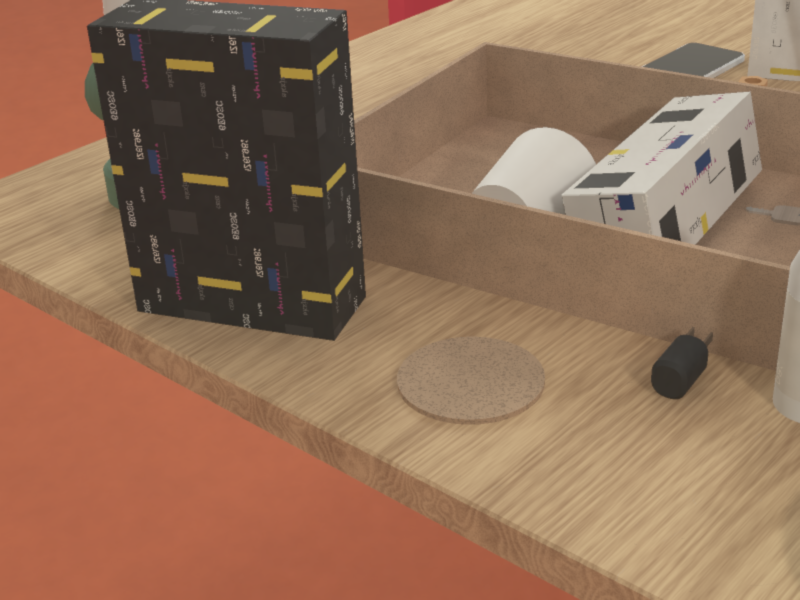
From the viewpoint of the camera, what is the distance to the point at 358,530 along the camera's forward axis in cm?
189.3

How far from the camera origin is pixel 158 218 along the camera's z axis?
848mm

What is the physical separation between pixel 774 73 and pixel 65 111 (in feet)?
8.682

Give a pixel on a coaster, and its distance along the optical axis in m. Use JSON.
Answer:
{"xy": [471, 380], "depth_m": 0.795}

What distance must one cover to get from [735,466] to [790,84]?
2.100 ft

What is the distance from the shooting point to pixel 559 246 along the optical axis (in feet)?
2.777

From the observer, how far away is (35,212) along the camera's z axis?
1.053m

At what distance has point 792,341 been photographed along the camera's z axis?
728 mm

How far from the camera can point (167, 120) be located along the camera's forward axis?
80.5 centimetres

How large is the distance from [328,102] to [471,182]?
0.297m

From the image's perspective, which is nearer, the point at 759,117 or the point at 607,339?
the point at 607,339

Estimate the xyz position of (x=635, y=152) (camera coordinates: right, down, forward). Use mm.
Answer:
(178, -112, 925)

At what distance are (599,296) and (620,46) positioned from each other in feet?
1.937

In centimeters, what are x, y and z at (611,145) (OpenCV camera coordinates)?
(19.3, -14.1, 111.5)

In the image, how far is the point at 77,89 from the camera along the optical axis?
3659 millimetres

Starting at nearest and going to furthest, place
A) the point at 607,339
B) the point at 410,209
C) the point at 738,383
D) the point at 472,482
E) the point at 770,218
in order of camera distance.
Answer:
the point at 472,482 < the point at 738,383 < the point at 607,339 < the point at 410,209 < the point at 770,218

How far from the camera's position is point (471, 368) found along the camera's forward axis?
31.79 inches

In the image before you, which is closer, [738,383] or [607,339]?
[738,383]
